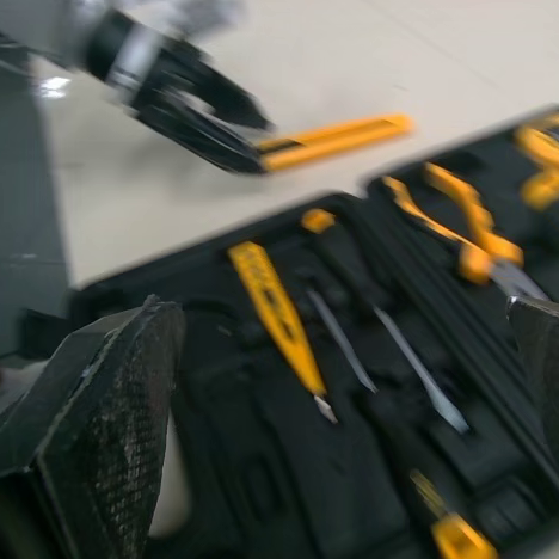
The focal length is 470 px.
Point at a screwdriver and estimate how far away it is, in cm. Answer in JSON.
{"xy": [333, 245], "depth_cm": 28.8}
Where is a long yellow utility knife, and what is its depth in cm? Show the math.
Position in the image: (272, 305)
Edges: (274, 339), (301, 326)
Size in the image = sqrt((301 - 274)^2 + (339 - 326)^2) = 30 px
Physical size: about 1.6 cm
Depth = focal length * physical size / size in the image = 470 * 1.6 / 30 = 25.1 cm
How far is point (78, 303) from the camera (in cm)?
27.2
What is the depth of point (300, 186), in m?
0.364
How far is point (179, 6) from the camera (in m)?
0.314
